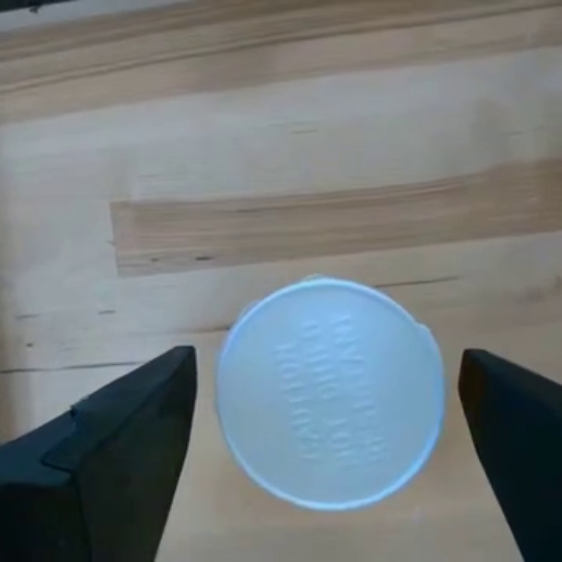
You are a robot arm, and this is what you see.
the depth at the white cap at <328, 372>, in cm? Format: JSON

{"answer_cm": 10.0}

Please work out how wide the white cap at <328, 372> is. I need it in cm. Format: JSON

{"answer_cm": 4.5}

